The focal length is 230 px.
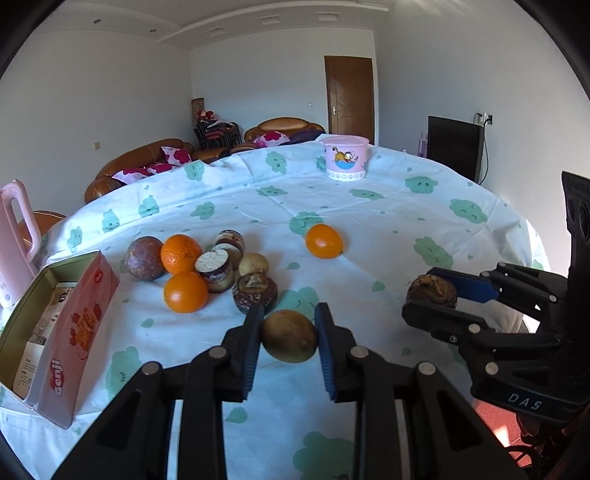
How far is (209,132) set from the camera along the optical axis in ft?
11.156

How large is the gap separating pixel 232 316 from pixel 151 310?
8.5cm

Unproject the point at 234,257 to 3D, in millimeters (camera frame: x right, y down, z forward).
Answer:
(-53, 5, 215)

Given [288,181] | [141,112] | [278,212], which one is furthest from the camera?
[141,112]

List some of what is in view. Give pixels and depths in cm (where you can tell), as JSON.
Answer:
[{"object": "tablecloth", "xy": [368, 207], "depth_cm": 33.1}, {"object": "open tin", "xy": [55, 332]}, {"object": "tan round fruit", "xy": [289, 340], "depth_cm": 9.9}]

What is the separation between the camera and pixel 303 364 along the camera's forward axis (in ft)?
0.451

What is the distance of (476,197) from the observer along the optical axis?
0.897 ft

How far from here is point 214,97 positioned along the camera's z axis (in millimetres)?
3482

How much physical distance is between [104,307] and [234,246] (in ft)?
0.547

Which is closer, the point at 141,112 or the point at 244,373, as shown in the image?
the point at 244,373

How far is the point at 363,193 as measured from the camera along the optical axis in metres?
0.379

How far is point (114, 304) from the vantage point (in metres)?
0.187

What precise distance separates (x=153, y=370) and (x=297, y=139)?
3615mm

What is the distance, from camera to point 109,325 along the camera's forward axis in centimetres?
16.3

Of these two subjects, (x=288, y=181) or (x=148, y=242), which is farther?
(x=288, y=181)

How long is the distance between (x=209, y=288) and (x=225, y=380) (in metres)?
0.137

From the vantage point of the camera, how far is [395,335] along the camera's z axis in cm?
14.7

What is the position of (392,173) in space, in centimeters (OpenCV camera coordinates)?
(21.8, -16.8, 42.1)
